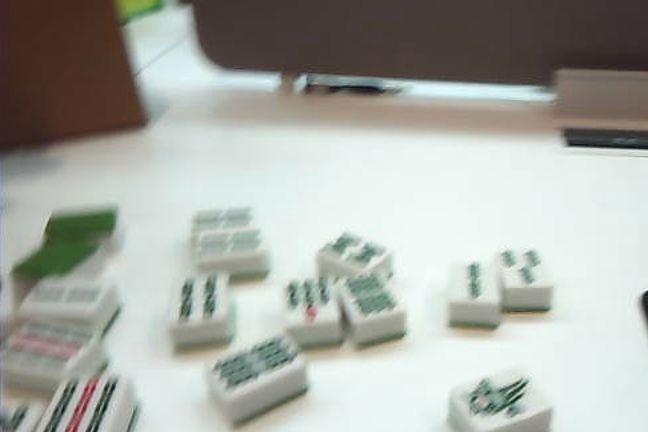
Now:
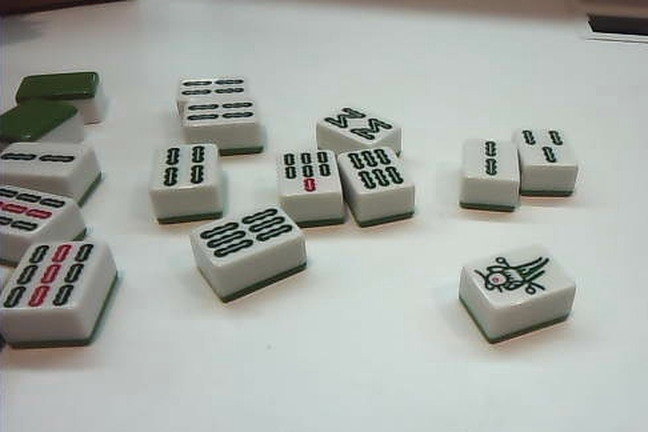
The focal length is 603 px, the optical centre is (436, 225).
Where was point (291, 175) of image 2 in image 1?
[293, 305]
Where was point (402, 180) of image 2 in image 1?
[393, 305]
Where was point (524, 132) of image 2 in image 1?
[503, 254]
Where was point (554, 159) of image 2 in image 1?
[531, 279]
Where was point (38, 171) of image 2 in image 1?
[66, 307]
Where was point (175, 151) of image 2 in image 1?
[189, 283]
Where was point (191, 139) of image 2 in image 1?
[203, 267]
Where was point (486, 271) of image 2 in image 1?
[471, 395]
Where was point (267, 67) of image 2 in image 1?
[270, 191]
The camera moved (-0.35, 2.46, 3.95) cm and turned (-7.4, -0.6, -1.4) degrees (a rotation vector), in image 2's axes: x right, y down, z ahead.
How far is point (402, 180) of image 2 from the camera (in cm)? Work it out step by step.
Match in image 1: (393, 305)
Lens distortion: small
Corrected for the turn = (393, 305) rotated by (7.4, 0.6, 1.4) degrees = (399, 226)
Disparity in y = 226 - 180 = 46 px
Pixels from centre = 226 - 225 = 1 px
Depth = (focal length * move down - pixels from centre * move ahead) / disparity = (603 * 2.46 - 1 * 3.95) / 46 = (1483.38 - 3.95) / 46 = 1479.43 / 46 = 32.2 cm
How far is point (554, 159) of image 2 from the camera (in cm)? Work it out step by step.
Match in image 1: (531, 279)
Lens distortion: small
Corrected for the turn = (531, 279) rotated by (7.4, 0.6, 1.4) degrees = (537, 203)
Disparity in y = 203 - 159 = 44 px
Pixels from centre = 203 - 225 = -22 px
Depth = (focal length * move down - pixels from centre * move ahead) / disparity = (603 * 2.46 - (-22) * 3.95) / 44 = (1483.38 - (-86.9)) / 44 = 1570.28 / 44 = 35.7 cm
